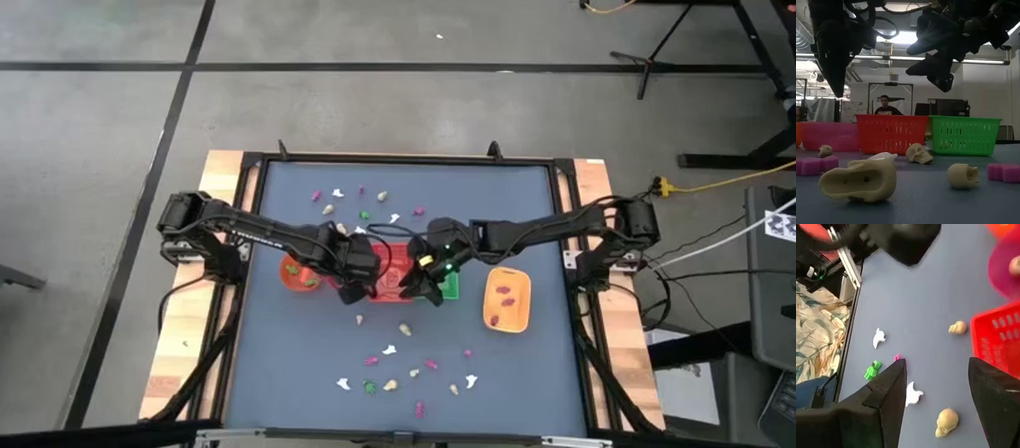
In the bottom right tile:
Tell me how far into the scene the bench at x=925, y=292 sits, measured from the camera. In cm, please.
35.2 centimetres.
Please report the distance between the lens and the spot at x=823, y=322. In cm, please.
210.4 centimetres.
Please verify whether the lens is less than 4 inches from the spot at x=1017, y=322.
No.
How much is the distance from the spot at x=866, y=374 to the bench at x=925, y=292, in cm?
17.3 centimetres.
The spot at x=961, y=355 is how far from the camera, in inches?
10.1 inches.
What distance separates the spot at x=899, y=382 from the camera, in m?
0.082 metres.
